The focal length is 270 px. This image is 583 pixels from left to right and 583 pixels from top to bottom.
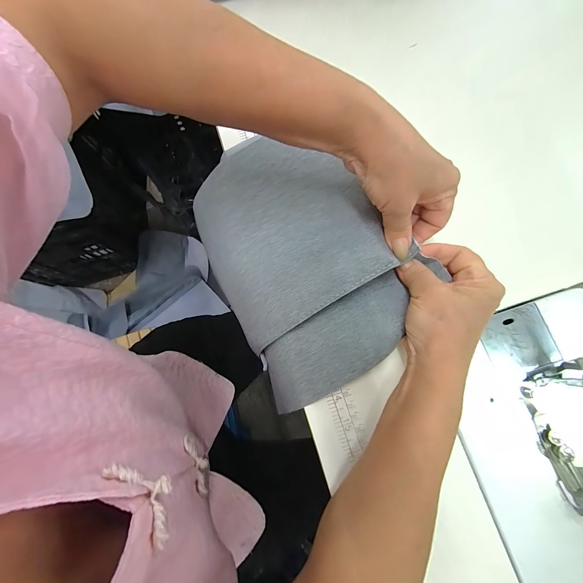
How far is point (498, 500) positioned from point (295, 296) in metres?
0.243

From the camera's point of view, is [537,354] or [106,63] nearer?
[106,63]

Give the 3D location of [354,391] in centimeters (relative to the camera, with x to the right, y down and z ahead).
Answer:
(5.7, 9.0, 24.2)

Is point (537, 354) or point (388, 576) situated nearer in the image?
point (388, 576)

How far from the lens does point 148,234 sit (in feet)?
3.111

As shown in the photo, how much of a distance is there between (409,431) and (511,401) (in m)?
0.132

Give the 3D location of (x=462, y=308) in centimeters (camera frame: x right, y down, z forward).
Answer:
(11.4, 1.2, 17.8)

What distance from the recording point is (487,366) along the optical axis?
24.4 cm

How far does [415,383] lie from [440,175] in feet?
0.471

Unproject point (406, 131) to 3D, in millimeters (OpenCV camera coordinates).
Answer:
(70, -97, 161)

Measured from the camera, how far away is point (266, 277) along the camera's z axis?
25.2 centimetres

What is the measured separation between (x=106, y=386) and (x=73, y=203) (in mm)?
331

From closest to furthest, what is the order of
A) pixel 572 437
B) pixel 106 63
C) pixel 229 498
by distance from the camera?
pixel 106 63 < pixel 572 437 < pixel 229 498

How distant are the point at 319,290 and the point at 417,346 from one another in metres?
0.086

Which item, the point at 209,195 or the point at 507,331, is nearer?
the point at 507,331

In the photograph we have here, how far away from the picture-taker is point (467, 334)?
0.584 ft

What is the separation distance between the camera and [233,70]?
0.146 metres

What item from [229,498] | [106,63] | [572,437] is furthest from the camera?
[229,498]

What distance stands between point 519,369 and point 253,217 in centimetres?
28.7

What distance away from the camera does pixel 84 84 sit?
15.4 centimetres

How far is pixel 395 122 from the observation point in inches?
6.29

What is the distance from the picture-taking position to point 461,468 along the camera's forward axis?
314 mm

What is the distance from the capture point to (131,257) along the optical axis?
3.021ft
